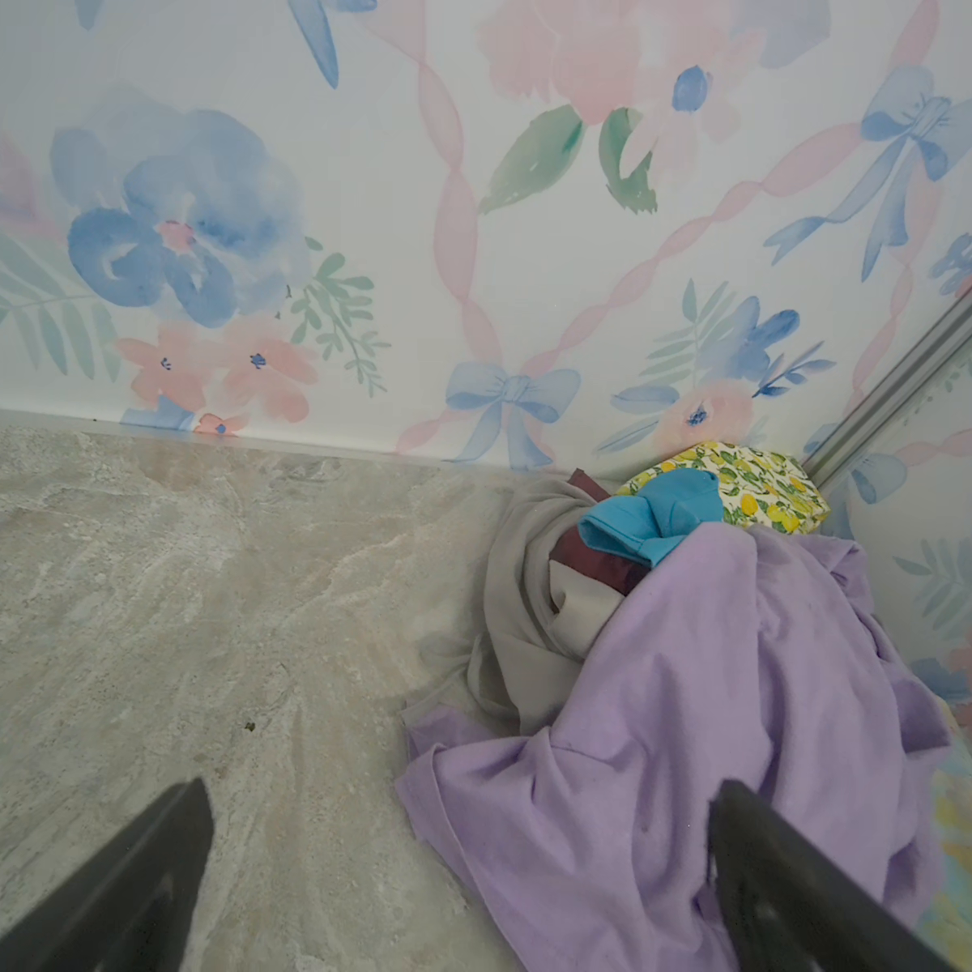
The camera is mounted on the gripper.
approach-axis distance from the gripper tips to the teal cloth at (650, 509):
0.286 m
TCP approach offset of the grey fabric at (516, 621):
0.229 m
the teal cloth at (650, 509) offset left or right of the gripper:
right by 0.144 m
the grey fabric at (516, 621) sideways correction:
right by 0.043 m
